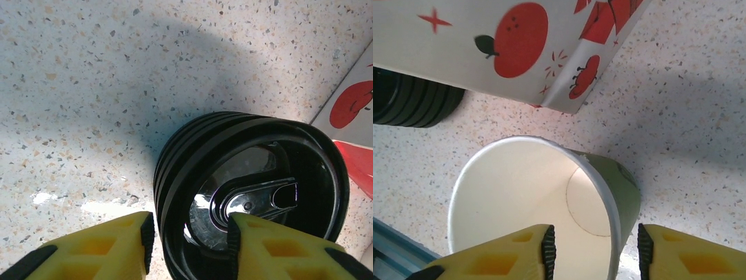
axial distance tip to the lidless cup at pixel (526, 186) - 7.4 centimetres
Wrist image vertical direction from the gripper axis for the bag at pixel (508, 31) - up
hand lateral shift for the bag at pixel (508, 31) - 3.8 centimetres left
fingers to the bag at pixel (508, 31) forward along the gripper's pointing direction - 5.7 centimetres
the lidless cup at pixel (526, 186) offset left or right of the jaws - 4.4 centimetres left
